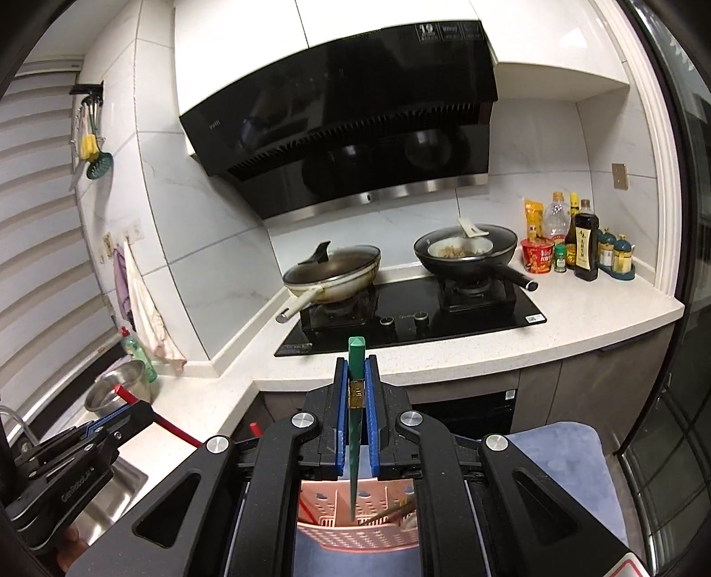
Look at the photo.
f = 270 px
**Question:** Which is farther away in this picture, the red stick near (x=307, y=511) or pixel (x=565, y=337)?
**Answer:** Looks like pixel (x=565, y=337).

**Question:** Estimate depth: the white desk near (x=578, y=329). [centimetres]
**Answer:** Estimated at 51.4cm.

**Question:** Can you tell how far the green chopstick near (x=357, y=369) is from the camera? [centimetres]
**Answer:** That's 11.4cm.

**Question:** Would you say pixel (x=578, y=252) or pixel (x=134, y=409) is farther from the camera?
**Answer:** My answer is pixel (x=578, y=252).

